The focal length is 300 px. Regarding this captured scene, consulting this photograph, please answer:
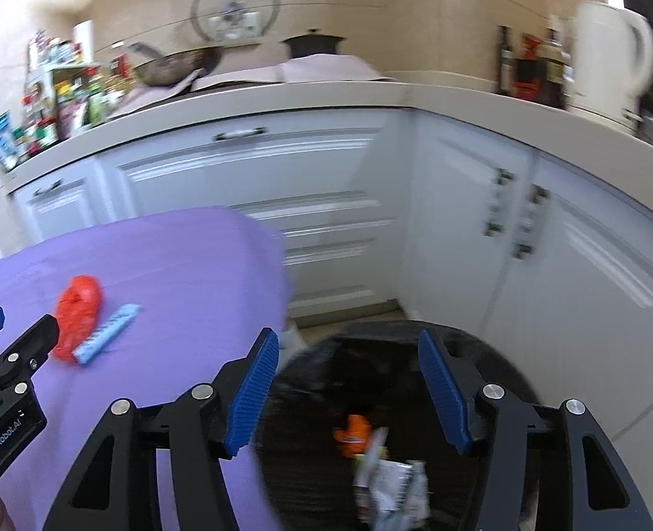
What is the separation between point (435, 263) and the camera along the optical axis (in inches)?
27.05

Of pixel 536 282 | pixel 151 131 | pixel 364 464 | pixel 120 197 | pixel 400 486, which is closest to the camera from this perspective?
pixel 400 486

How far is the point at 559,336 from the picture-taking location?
32.0 cm

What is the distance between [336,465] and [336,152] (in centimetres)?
63.4

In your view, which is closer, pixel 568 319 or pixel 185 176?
pixel 568 319

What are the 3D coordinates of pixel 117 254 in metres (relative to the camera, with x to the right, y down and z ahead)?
(-0.286, -0.014, 0.330)

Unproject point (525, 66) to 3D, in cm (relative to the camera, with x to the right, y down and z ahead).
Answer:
(56.7, -58.3, 56.3)

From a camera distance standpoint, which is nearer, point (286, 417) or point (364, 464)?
point (286, 417)

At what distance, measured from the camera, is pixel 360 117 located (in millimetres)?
627

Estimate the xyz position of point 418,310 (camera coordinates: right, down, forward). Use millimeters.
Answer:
(271, 135, 834)

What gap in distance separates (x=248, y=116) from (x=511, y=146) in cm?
52.8

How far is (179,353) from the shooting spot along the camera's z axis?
0.202 meters

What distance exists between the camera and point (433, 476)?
0.272m

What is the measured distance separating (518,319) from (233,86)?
0.757 m

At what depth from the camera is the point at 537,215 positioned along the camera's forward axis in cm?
34.3

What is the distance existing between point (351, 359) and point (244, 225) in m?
0.232

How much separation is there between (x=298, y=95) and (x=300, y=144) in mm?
122

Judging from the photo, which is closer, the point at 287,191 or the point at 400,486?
the point at 400,486

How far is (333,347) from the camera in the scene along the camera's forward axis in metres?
0.295

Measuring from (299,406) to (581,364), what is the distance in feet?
1.230

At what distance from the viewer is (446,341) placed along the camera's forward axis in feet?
0.977

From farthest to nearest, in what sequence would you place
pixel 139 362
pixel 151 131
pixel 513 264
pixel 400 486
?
1. pixel 151 131
2. pixel 513 264
3. pixel 400 486
4. pixel 139 362

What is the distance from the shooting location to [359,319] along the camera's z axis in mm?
1030
